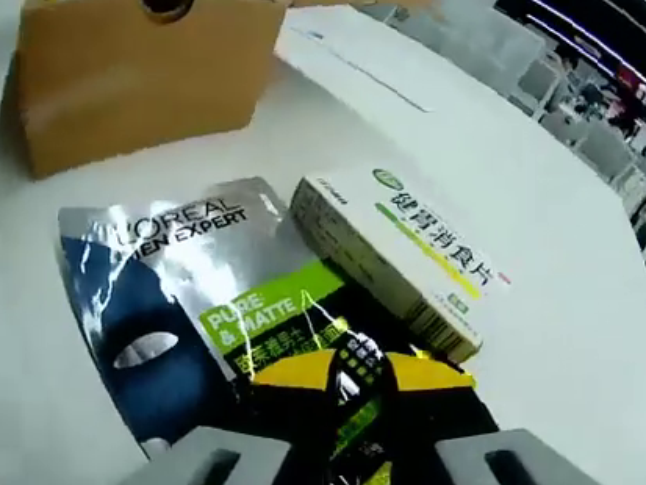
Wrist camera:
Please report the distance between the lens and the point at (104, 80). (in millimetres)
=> Maybe 120mm.
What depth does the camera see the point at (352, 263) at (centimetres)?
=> Estimated at 15.3cm.
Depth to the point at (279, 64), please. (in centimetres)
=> The point at (279, 64) sits about 32.7cm away.
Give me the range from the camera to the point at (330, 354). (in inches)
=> About 4.1in from the camera.
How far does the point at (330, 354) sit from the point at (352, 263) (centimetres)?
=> Around 5.6cm.
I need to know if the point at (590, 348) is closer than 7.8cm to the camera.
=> nope
